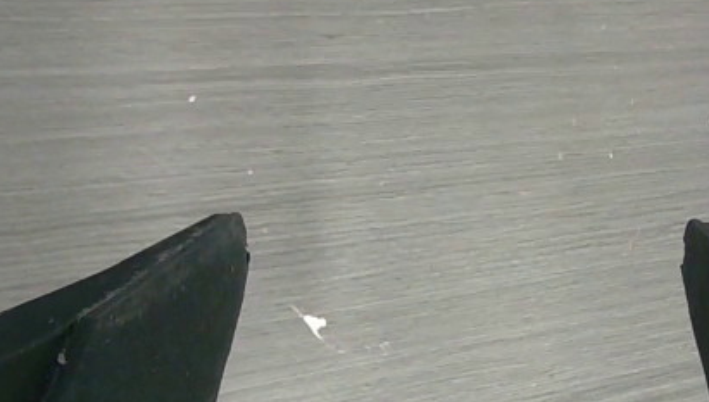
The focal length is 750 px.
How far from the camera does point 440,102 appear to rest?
1.345 ft

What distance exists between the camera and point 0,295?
36.6cm

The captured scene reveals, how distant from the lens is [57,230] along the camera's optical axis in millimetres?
370

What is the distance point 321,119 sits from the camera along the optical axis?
0.40 m

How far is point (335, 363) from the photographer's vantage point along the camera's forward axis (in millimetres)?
396

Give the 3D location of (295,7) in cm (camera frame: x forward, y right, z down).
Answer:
(39.4, -3.0, -10.1)

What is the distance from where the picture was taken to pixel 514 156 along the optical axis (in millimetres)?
419

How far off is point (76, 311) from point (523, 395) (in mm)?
354

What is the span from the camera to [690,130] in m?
0.45

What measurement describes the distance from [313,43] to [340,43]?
15 mm

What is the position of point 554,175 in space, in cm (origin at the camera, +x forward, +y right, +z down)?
(42.4, 11.7, -1.5)

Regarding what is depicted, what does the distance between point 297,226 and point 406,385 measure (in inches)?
4.03

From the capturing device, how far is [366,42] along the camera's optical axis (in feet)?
1.32

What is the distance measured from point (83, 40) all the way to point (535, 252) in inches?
10.19

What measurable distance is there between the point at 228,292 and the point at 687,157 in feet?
1.25

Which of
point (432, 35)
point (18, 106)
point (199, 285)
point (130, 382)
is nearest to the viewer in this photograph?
point (130, 382)

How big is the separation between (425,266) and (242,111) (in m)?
0.13

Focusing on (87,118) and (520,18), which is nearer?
(87,118)

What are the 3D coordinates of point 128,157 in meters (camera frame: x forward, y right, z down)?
(0.377, -0.106, -0.021)

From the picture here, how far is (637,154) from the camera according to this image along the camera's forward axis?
43.7 cm

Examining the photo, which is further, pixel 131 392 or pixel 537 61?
pixel 537 61

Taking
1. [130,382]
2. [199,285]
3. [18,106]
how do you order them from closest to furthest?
[130,382], [199,285], [18,106]

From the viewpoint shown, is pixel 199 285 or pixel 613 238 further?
pixel 613 238
